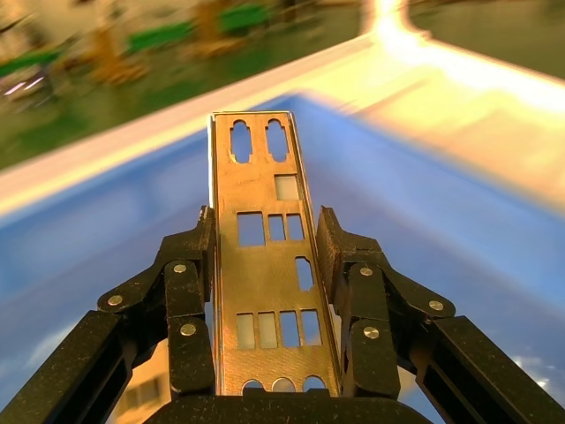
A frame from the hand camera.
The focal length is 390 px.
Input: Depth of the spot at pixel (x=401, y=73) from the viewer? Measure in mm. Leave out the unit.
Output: 613
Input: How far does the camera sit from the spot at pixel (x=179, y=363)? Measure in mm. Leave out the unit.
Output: 83
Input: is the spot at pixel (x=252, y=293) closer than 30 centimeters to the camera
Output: yes
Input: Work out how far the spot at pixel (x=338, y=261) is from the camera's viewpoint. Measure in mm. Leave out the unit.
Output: 132
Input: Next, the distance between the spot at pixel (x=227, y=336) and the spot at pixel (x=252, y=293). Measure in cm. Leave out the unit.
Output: 1.8
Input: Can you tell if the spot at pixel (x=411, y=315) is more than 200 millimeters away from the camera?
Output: no
